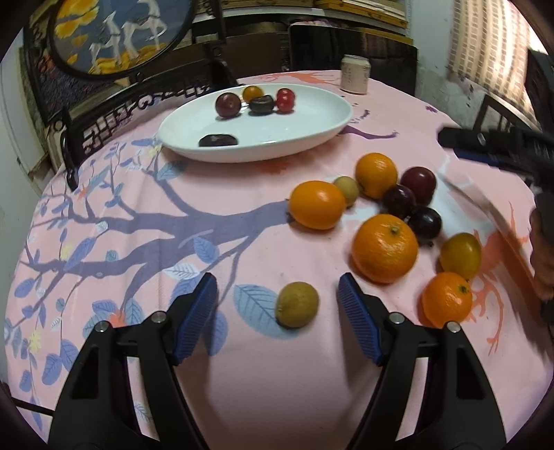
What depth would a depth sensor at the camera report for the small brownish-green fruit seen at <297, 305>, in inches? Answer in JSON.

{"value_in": 4.1}

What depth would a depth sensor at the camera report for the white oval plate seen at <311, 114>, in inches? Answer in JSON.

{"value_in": 11.2}

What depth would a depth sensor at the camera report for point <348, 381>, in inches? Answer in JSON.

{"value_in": 3.4}

